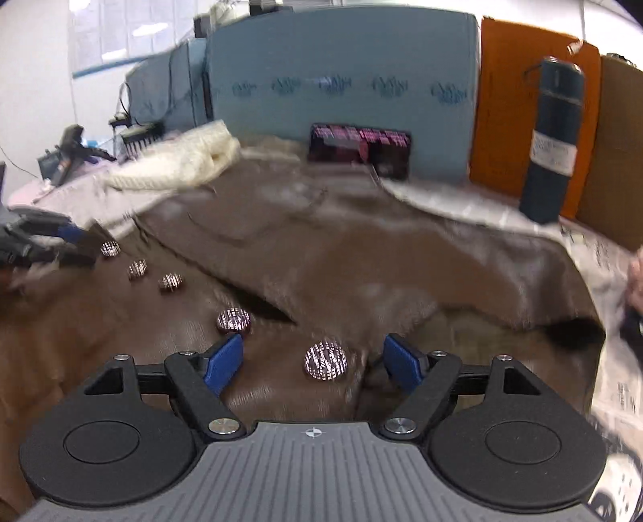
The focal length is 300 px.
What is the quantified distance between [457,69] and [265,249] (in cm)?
35.5

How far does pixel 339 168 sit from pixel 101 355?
0.306m

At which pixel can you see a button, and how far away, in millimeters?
[326,359], 147 millimeters

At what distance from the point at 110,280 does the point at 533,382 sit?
282mm

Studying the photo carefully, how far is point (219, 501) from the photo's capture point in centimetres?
3.7

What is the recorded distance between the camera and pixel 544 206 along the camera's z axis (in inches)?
11.66

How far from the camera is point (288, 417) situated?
0.122 m

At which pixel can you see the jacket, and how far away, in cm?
(362, 249), 22.7 cm

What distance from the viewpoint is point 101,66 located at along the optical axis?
142.4 cm

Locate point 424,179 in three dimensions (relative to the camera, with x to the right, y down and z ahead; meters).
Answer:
(0.170, -0.135, 0.418)

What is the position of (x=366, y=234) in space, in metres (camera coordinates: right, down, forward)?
(0.045, -0.028, 0.243)

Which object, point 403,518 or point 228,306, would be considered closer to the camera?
point 403,518

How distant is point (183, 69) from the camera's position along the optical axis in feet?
1.626

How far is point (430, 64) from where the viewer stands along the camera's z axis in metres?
0.318

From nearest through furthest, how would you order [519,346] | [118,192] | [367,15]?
[519,346] → [367,15] → [118,192]

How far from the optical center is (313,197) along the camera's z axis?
0.299 meters

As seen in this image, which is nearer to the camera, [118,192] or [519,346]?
[519,346]

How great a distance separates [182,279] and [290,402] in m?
0.131

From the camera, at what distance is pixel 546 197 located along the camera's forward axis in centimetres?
29.0
